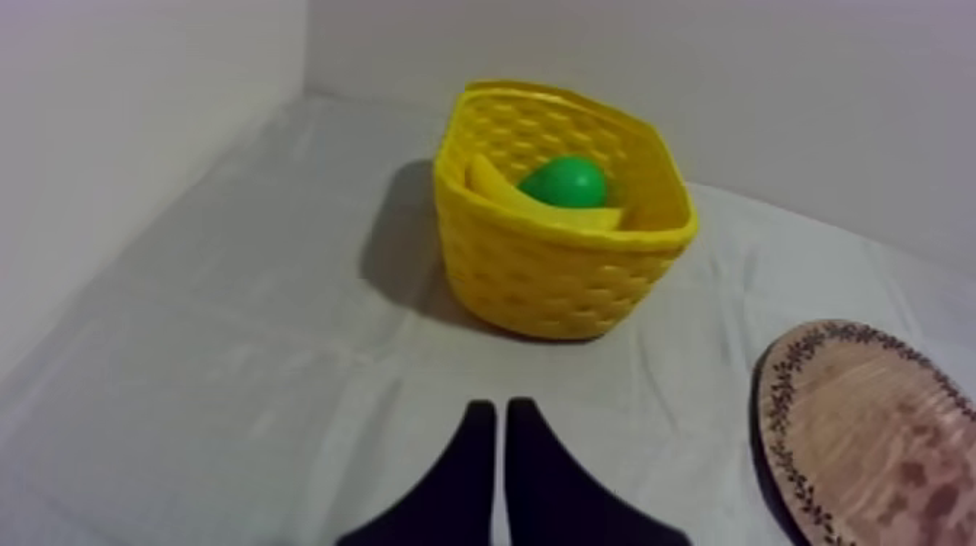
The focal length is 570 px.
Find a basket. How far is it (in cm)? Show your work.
Position in the image: (551, 279)
Edge pixels: (434, 172), (673, 259)
Size in pixels = √((673 - 434)² + (259 - 172)²) = 254 px
Physical size ≈ 17.3 cm
Depth = focal length × physical size / size in pixels = 570 × 17.3 / 254 = 38.8 cm
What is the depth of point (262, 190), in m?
0.528
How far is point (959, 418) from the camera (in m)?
0.406
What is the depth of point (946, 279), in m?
0.623
